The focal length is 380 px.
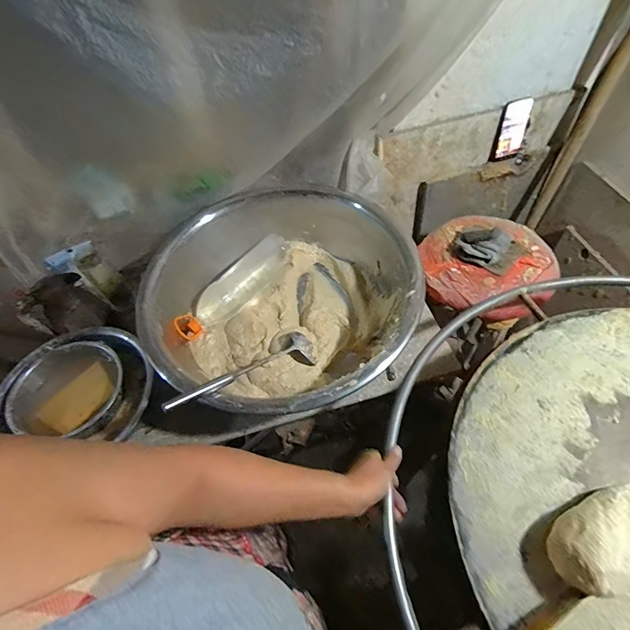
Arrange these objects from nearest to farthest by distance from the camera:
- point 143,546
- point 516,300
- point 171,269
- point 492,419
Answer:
1. point 143,546
2. point 492,419
3. point 516,300
4. point 171,269

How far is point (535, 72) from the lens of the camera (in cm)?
98.2

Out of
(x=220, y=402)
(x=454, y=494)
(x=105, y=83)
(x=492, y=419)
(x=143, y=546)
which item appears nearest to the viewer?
(x=143, y=546)

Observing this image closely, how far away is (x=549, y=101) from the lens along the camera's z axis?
1.03 metres

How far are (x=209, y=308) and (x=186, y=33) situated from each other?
0.56 m

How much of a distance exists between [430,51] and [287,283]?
60.3 cm

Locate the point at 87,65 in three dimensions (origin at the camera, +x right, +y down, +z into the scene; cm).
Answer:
(-42.8, -46.9, 71.8)

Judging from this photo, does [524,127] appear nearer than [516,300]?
No

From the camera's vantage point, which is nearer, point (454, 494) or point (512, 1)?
point (454, 494)

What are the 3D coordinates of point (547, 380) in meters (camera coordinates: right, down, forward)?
(0.370, 0.105, 0.609)

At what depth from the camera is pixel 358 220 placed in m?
0.99

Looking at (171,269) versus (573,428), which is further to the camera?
(171,269)

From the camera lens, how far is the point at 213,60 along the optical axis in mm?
749

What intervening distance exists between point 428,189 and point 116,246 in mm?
891

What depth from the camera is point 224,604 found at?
239 millimetres

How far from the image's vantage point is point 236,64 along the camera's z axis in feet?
2.51

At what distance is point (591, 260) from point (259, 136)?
1.02 m

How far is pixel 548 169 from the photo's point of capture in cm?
116.2

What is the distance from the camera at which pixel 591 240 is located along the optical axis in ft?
3.71

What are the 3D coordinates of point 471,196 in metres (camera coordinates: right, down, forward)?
(0.483, -0.366, 1.179)

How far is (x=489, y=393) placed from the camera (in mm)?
606

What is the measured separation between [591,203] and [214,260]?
1092 millimetres

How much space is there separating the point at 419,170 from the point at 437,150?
0.221ft
